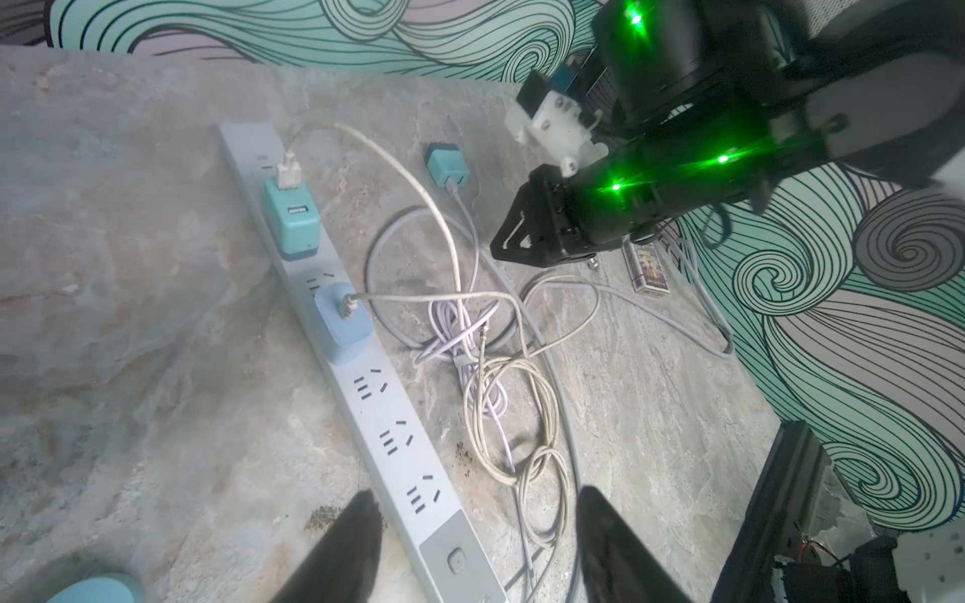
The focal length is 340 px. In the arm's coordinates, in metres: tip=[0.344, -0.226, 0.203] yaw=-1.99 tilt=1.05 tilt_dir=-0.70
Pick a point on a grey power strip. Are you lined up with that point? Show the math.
Grey power strip: pixel (388, 416)
Going straight down, the gripper lands at: (359, 506)
Gap right in the picture ≈ 0.007 m
Gap up in the picture ≈ 0.056 m
Picture right, in the arm's axes = (cos(yaw), sin(yaw)) = (cos(-1.99), sin(-1.99)) = (-0.407, -0.913)
Picture up, in the arm's axes = (-sin(yaw), cos(yaw)) = (0.913, -0.407)
Move = gap right · picture right + gap up · picture up = 0.007 · (-0.407, -0.913) + 0.056 · (0.913, -0.407) = (0.048, -0.029) m
Target = tip + move = (0.344, -0.226) + (0.048, -0.029) = (0.392, -0.255) m
Length of the move = √(0.048² + (-0.029)²) = 0.056 m
Lined up (within 0.02 m)? 0.056 ≥ 0.02, so no
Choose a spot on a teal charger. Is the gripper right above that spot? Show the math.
Teal charger: pixel (292, 219)
Going straight down, the gripper lands at: (359, 506)
Gap right in the picture ≈ -0.084 m
Gap up in the picture ≈ 0.159 m
Picture right, in the arm's axes = (cos(yaw), sin(yaw)) = (cos(-1.99), sin(-1.99)) = (-0.407, -0.913)
Picture up, in the arm's axes = (-sin(yaw), cos(yaw)) = (0.913, -0.407)
Move = gap right · picture right + gap up · picture up = -0.084 · (-0.407, -0.913) + 0.159 · (0.913, -0.407) = (0.179, 0.012) m
Target = tip + move = (0.344, -0.226) + (0.179, 0.012) = (0.523, -0.214) m
Length of the move = √(0.179² + 0.012²) = 0.179 m
Lined up (within 0.02 m)? 0.179 ≥ 0.02, so no
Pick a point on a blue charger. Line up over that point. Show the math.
Blue charger: pixel (340, 322)
Going straight down, the gripper lands at: (359, 506)
Gap right in the picture ≈ -0.040 m
Gap up in the picture ≈ 0.100 m
Picture right, in the arm's axes = (cos(yaw), sin(yaw)) = (cos(-1.99), sin(-1.99)) = (-0.407, -0.913)
Picture up, in the arm's axes = (-sin(yaw), cos(yaw)) = (0.913, -0.407)
Move = gap right · picture right + gap up · picture up = -0.040 · (-0.407, -0.913) + 0.100 · (0.913, -0.407) = (0.108, -0.004) m
Target = tip + move = (0.344, -0.226) + (0.108, -0.004) = (0.452, -0.230) m
Length of the move = √(0.108² + (-0.004)²) = 0.108 m
Lined up before the move (within 0.02 m)? 0.108 ≥ 0.02, so no
